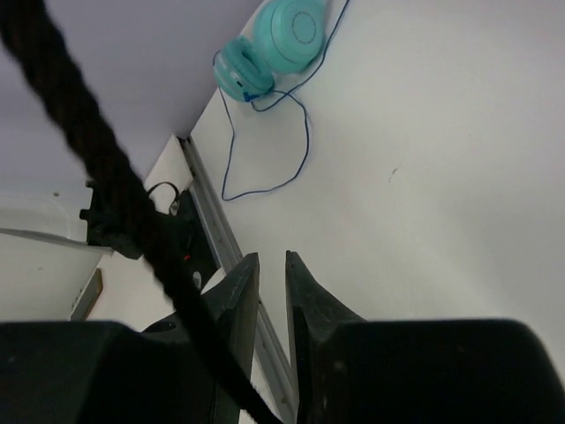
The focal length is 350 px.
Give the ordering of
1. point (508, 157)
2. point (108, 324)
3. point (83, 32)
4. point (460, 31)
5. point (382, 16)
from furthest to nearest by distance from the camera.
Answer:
1. point (83, 32)
2. point (382, 16)
3. point (460, 31)
4. point (508, 157)
5. point (108, 324)

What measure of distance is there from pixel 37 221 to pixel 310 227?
316 mm

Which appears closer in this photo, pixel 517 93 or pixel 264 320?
pixel 517 93

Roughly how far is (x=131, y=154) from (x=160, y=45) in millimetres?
223

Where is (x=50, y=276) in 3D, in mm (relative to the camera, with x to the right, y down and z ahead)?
(-592, 156, 875)

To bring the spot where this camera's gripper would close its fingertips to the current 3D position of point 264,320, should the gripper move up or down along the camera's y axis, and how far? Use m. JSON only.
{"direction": "down", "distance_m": 0.090}

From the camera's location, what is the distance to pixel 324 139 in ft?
1.212

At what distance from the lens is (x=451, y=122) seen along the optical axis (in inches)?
10.42

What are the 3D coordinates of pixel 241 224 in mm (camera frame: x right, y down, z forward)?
(-54, 13, 443)

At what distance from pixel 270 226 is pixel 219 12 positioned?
1.439ft

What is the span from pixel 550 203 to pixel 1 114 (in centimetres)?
77.1

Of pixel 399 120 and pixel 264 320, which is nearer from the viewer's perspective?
pixel 399 120

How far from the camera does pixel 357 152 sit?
32.9 centimetres

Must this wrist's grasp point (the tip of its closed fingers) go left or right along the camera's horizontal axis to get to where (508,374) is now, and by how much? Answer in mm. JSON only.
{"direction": "right", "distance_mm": 25}

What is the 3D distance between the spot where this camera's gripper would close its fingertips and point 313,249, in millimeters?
191

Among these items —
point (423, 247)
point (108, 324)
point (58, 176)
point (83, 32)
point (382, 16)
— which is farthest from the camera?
point (58, 176)

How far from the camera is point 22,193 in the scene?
38.5cm

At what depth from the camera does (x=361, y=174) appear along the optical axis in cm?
31.8

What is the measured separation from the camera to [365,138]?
1.071ft

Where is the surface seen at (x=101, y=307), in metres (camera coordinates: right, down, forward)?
(-0.402, 0.205, 0.759)

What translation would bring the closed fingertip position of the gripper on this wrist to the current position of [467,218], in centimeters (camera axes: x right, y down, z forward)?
(13.0, -1.6, 8.7)

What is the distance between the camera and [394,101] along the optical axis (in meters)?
0.313

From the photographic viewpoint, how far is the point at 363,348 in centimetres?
3.2

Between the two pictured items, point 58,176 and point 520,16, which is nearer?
point 520,16

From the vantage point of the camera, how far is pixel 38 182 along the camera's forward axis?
0.406m

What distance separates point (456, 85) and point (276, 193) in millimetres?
212

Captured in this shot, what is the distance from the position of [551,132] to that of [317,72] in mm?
263
